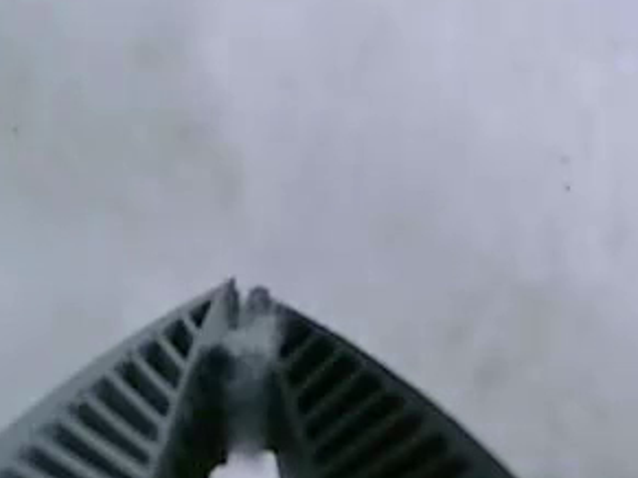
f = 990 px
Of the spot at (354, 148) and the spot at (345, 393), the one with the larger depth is the spot at (354, 148).
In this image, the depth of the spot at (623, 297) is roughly 154 mm.
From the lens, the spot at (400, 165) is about 149 mm away.
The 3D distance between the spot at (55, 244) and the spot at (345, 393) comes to 60 mm.
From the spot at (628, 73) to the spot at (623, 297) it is 34 mm.
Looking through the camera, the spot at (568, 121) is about 149 mm away.
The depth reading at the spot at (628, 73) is 148 mm.
